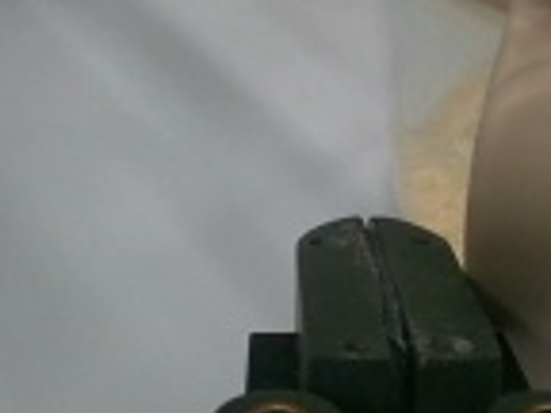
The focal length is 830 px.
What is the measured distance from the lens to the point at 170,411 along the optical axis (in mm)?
157

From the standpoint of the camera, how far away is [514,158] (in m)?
0.079

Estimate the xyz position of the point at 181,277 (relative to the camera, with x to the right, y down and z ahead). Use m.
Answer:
(-0.019, 0.015, 0.175)

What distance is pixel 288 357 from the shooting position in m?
0.084

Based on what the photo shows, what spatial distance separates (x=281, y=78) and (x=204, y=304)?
0.064m

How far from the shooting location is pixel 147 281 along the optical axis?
0.176 m

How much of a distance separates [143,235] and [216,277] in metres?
0.022

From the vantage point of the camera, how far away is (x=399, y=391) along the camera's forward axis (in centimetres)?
7.5

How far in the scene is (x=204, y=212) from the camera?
0.185m

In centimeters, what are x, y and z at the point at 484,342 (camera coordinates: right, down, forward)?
(1.9, 1.3, 7.6)

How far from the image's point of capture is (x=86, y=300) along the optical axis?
176mm

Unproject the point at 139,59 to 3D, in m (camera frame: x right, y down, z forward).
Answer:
(-0.035, -0.038, 0.219)

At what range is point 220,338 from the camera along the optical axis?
16.4cm

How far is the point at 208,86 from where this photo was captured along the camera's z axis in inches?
8.19
